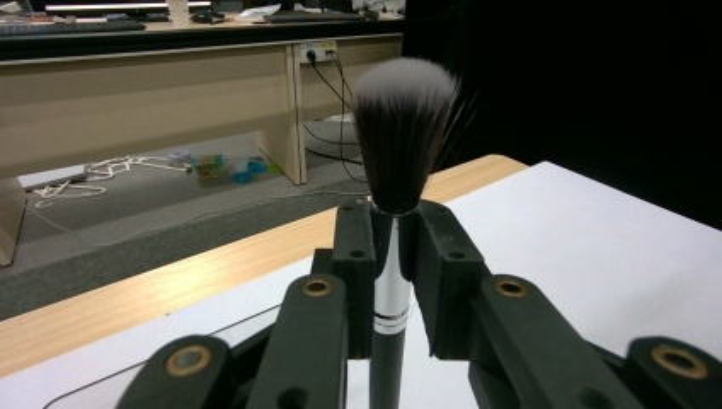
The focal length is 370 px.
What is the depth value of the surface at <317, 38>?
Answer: around 1.060 metres
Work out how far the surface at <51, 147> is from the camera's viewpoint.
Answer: around 1.180 metres
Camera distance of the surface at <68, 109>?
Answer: around 1.148 metres
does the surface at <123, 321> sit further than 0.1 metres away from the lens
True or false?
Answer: true
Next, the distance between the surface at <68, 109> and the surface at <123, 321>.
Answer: around 1.132 metres
